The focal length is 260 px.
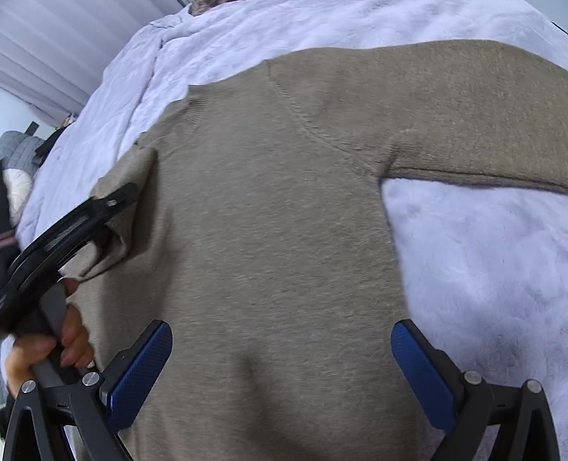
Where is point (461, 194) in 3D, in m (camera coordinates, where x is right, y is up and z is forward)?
(0.108, 0.024, 0.132)

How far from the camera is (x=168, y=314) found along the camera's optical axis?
19.6 cm

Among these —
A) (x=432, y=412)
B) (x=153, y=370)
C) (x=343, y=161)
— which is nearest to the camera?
(x=432, y=412)

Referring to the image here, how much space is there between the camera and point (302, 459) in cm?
10.5

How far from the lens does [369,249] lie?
14.1cm

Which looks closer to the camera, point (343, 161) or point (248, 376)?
point (248, 376)

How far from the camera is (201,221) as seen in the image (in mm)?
220

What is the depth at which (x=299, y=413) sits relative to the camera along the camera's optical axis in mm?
120

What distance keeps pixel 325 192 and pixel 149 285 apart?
17.9 centimetres

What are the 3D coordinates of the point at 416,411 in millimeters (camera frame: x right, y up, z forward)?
(68, -88, 95)

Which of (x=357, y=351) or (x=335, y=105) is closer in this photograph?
(x=357, y=351)

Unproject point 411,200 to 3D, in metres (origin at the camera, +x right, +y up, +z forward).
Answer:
(0.079, 0.020, 0.148)

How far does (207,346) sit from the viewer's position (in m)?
0.17

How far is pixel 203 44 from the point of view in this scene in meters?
0.39

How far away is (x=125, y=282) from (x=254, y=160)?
0.19 meters

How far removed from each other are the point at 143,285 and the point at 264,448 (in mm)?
183

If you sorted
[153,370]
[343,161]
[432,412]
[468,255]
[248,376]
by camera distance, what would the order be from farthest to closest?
[343,161] > [248,376] > [468,255] > [153,370] > [432,412]

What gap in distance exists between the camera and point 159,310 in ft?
0.67

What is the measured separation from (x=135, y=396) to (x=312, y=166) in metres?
0.17

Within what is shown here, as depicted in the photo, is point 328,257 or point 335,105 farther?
point 335,105

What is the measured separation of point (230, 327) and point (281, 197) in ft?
0.32

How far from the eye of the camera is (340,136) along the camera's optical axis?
0.18 m

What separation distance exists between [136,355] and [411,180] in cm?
17.3
